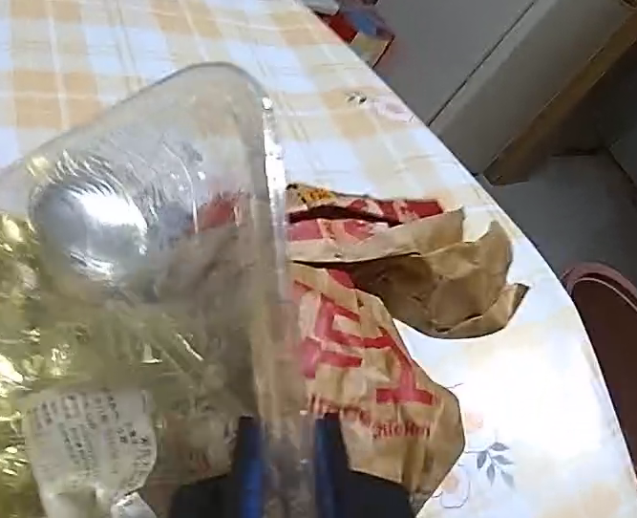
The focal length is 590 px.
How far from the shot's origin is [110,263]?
0.498 feet

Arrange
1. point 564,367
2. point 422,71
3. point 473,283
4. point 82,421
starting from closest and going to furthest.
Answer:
1. point 82,421
2. point 473,283
3. point 564,367
4. point 422,71

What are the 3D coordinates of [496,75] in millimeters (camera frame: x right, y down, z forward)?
(492, -509, 1521)

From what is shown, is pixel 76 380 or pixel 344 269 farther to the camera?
pixel 344 269

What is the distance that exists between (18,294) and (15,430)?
40 mm

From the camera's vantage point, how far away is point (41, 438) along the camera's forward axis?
0.473 ft

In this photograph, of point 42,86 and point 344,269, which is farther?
point 42,86

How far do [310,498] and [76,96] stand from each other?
0.898 ft

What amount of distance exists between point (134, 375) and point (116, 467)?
2.4 centimetres

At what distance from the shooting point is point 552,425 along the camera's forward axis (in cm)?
30.0

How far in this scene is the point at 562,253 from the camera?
213.9 cm

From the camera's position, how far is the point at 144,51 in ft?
1.147

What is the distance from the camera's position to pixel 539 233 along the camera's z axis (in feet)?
6.958

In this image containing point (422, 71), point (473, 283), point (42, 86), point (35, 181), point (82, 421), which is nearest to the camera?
point (82, 421)

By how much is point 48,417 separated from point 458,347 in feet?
0.746

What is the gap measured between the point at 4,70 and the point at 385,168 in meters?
0.242

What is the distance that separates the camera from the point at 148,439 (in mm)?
133

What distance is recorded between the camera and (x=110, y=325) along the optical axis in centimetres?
14.7

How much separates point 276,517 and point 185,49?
341mm

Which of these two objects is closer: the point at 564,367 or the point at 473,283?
the point at 473,283

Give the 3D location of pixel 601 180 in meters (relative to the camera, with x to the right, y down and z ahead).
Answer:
(1.546, -0.444, 2.940)

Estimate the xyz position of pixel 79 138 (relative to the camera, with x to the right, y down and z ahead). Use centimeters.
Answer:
(-6.8, -3.6, 15.7)

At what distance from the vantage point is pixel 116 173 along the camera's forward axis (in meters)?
0.153
